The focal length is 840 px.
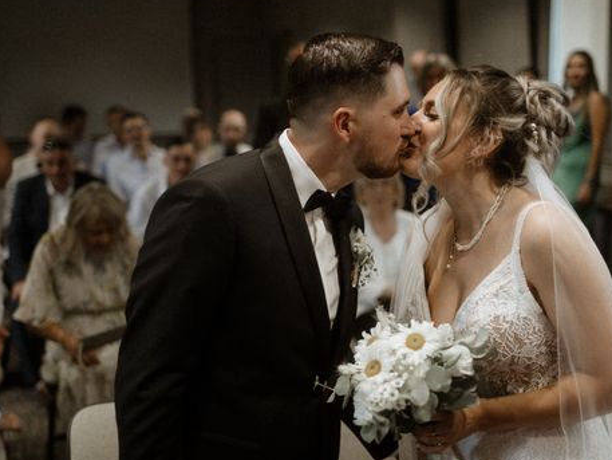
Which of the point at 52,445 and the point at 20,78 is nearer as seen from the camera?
the point at 52,445

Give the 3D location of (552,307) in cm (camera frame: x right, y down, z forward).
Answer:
(54, 17, 183)

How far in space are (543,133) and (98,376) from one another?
2661mm

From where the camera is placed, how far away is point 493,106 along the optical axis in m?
1.92

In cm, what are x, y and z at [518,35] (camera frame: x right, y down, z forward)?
(216, -197, 840)

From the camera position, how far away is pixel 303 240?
169 cm

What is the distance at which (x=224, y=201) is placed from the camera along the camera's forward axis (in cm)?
161

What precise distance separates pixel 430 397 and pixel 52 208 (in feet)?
12.7

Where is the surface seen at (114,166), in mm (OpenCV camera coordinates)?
(-1734, -571, 7677)

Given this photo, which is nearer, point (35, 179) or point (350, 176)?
point (350, 176)

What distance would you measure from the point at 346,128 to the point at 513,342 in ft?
2.02

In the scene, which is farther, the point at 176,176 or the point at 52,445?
the point at 176,176

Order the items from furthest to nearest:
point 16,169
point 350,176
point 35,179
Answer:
point 16,169 > point 35,179 > point 350,176

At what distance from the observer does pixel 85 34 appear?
13403mm

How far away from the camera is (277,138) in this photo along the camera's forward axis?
5.99 ft

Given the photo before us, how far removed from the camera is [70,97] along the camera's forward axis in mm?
13494

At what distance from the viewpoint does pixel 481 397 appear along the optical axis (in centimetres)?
194

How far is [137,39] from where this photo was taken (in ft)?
45.0

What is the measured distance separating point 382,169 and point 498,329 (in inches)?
17.7

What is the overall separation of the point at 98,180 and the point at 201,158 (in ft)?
9.43

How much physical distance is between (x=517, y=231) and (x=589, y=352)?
31 cm

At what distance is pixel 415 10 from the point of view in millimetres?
10052

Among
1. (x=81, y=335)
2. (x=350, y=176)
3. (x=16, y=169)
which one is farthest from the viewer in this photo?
(x=16, y=169)
